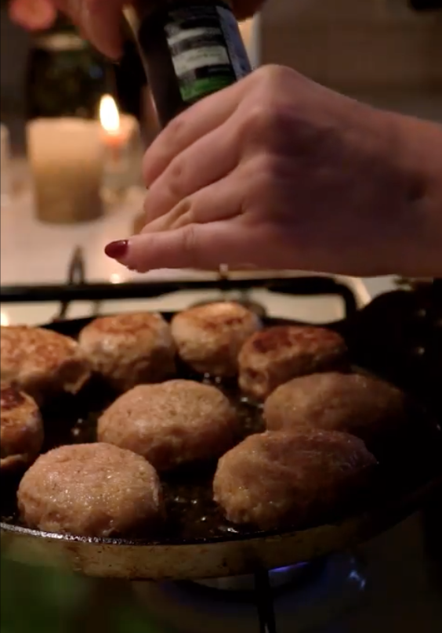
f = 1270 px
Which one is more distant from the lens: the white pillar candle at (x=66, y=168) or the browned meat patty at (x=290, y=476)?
Probably the white pillar candle.

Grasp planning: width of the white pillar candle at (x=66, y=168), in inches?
I'd say 2.4 in.

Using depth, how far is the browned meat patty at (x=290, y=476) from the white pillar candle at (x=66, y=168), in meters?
Best guess: 0.528 m.

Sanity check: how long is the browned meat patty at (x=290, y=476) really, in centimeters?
I'd put the browned meat patty at (x=290, y=476) at 7.8 cm.

